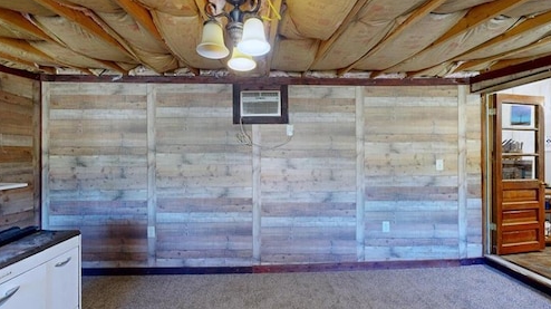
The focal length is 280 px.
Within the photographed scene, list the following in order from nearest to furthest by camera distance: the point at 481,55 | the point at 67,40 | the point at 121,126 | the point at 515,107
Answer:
1. the point at 67,40
2. the point at 481,55
3. the point at 121,126
4. the point at 515,107

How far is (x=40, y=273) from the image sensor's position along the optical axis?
4.89 feet

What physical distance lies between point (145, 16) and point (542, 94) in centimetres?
628

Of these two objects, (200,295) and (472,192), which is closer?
(200,295)

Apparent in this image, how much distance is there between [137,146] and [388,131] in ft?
9.29

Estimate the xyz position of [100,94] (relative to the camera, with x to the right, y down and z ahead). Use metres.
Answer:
(-1.92, -0.66, 2.94)

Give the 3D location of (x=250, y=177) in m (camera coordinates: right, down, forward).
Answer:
(-0.29, 0.26, 3.11)

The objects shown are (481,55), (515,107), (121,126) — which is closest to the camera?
(481,55)

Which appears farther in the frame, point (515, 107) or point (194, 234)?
point (515, 107)

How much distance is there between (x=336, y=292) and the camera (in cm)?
268

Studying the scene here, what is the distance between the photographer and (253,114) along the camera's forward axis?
309 centimetres

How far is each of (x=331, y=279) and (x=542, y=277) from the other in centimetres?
203

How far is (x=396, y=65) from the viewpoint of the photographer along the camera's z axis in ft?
9.01

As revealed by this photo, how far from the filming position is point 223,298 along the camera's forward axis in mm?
2528

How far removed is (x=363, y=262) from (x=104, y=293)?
8.84 ft

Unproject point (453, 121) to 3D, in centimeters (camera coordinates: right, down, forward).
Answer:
(204, -39, 333)

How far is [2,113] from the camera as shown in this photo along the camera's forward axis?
256cm

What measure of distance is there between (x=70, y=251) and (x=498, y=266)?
4104mm

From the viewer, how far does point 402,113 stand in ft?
10.7

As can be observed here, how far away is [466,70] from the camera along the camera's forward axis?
311cm

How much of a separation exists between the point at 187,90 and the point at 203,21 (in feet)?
4.57

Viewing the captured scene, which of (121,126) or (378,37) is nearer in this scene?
(378,37)

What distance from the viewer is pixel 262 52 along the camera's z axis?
1441 millimetres
